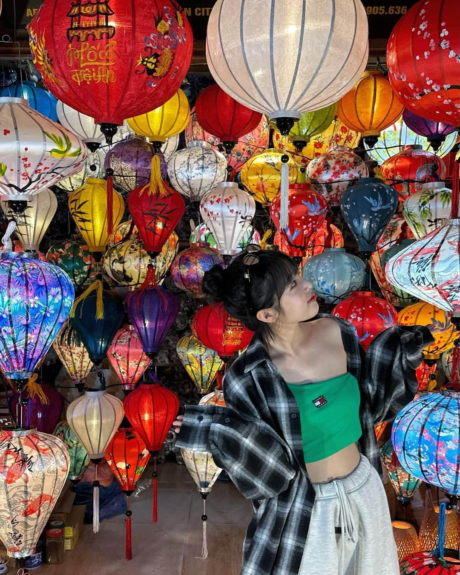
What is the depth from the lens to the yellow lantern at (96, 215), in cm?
238.3
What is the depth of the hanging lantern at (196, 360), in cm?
266.0
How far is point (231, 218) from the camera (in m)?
2.273
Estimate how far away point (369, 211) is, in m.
2.076
